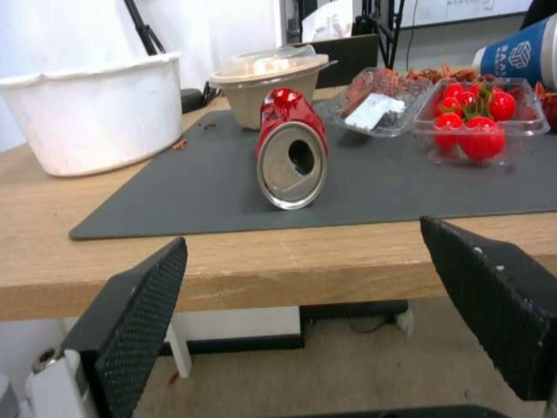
Of the crushed red can at 290,154 and point 213,32, which lies nearer to the camera?
Answer: The crushed red can at 290,154.
what depth is point 509,253 at
Answer: About 8.3 cm.
From where the camera stands, is point 520,38 or point 199,371 closer?
Answer: Point 520,38.
depth from camera for point 82,85
Answer: About 30.3 cm.
